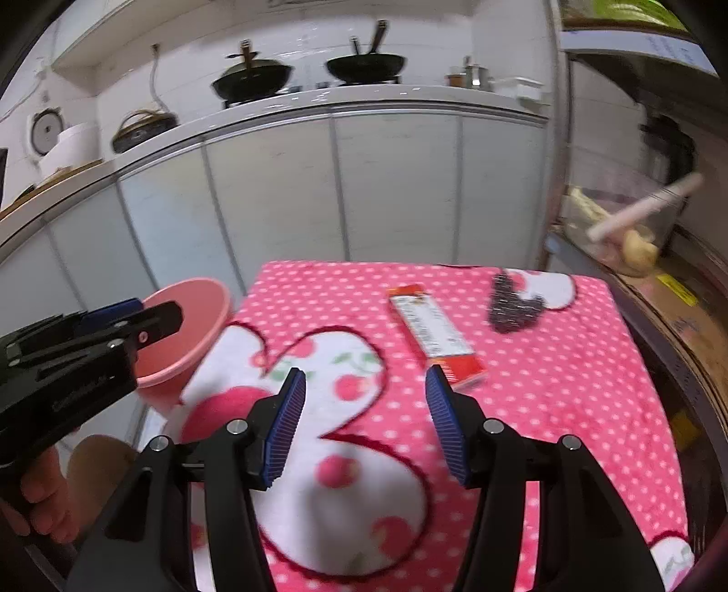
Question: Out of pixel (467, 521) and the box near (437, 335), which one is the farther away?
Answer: the box near (437, 335)

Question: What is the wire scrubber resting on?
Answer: The wire scrubber is resting on the pink polka-dot cloth.

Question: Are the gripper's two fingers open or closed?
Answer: The gripper's two fingers are open, with a gap between them.

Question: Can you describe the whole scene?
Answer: This is a kitchen with a table covered by a pink and white patterned cloth, with a red and white box and a dark silvery scrubber lying on it. Behind it, dark pans sit on a counter above pale cabinet doors, with a pink basin to the left and cluttered shelves to the right. Black gripper fingers reach in from the bottom of the view.

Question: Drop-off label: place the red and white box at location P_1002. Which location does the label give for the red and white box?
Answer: Location P_1002

